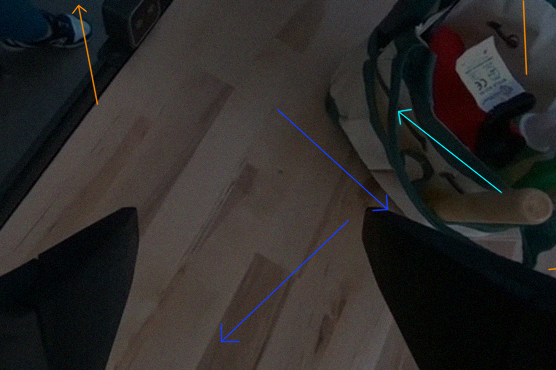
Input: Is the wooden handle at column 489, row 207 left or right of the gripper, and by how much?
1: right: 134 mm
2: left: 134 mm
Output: 1: right: 134 mm
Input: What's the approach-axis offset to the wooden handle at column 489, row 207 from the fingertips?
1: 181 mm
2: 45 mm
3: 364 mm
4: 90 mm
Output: 4: 90 mm
